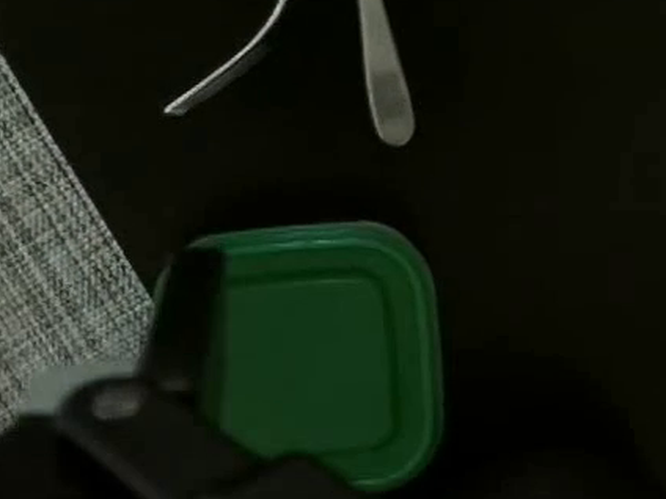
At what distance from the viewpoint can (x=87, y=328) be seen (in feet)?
1.340

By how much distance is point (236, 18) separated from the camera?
38.4 cm

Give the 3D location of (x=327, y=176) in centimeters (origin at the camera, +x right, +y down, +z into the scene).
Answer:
(-0.2, -2.5, 39.7)

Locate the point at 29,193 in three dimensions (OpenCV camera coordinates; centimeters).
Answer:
(-10.5, -2.0, 39.7)

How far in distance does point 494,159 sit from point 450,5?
0.180 ft

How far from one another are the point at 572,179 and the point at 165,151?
0.140 meters

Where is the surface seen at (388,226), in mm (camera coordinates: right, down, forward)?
(19, -8, 400)

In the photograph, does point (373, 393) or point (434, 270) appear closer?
point (373, 393)

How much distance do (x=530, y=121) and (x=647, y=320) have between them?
8.2 cm

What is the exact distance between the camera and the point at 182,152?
0.395m

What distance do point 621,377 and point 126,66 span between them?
0.204m

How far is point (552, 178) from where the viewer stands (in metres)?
0.396

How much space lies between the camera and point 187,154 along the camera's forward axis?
0.395 meters

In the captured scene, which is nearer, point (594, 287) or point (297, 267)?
point (297, 267)

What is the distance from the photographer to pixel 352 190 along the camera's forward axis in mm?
398

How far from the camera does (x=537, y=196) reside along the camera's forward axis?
398 mm

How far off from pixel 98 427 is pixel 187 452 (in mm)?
10

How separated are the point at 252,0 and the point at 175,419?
0.288 m

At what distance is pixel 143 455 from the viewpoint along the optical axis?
107 millimetres

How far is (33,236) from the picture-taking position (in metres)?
0.401
